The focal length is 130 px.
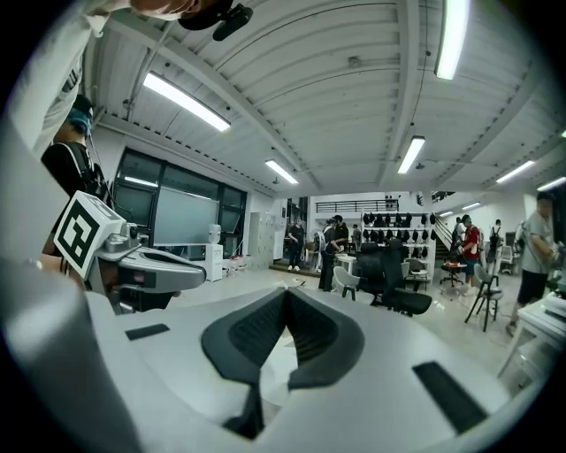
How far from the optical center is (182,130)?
173.9cm

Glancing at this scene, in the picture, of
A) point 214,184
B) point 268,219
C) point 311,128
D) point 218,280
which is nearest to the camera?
point 311,128

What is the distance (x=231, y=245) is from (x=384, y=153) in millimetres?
4798

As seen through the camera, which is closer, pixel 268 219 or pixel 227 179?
pixel 227 179

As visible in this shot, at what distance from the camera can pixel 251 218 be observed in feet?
13.381

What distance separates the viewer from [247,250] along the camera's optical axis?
406.4 cm

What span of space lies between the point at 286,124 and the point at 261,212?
263.3 centimetres

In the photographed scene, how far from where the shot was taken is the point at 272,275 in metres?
3.559

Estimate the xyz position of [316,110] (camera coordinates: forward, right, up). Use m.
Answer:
(1.493, 0.401, 1.555)

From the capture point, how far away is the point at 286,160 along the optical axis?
2913 millimetres

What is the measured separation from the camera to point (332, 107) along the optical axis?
4.626 ft

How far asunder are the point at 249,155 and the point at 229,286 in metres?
2.917

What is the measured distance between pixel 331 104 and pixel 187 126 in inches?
92.01

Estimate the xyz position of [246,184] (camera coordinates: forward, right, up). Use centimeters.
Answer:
(390.1, -124.8, 117.6)

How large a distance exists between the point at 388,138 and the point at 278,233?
410.6 centimetres

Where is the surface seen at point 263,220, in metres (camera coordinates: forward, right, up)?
(4.069, -0.739, 0.064)

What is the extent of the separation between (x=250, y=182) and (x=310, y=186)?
1.997m

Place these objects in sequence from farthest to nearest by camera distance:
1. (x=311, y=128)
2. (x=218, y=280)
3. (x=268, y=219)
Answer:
(x=268, y=219)
(x=218, y=280)
(x=311, y=128)

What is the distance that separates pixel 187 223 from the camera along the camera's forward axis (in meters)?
2.742

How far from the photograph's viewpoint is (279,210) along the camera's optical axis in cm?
526.7

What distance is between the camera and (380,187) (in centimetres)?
346.3

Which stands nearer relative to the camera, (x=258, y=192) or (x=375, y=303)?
(x=375, y=303)
